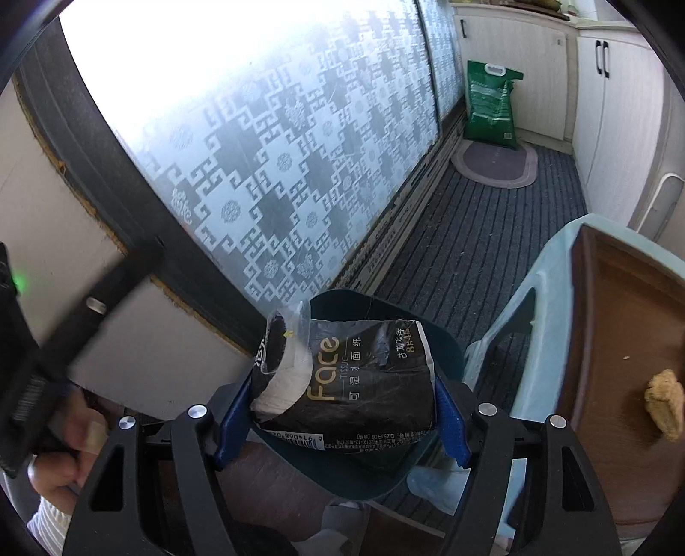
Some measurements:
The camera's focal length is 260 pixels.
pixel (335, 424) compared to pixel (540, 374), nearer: pixel (335, 424)
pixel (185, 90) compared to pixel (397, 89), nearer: pixel (185, 90)
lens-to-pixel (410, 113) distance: 59 cm
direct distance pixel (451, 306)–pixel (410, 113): 53 cm
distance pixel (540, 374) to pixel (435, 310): 48 cm
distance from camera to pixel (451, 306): 60 cm
